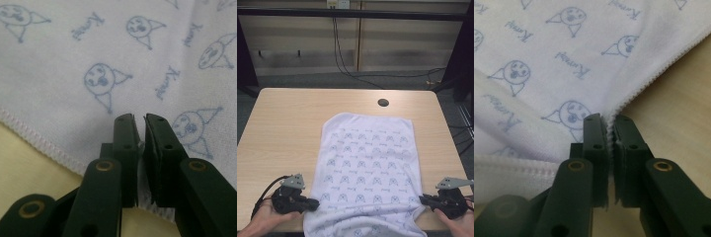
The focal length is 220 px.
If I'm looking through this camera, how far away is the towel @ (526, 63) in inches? 6.5 inches
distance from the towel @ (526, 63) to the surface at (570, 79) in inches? 1.6 inches
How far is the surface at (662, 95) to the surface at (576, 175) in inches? 3.6 inches
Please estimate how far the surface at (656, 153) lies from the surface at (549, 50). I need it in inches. 4.3 inches
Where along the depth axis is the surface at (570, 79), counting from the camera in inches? 6.0 inches
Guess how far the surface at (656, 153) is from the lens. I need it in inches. 5.1 inches
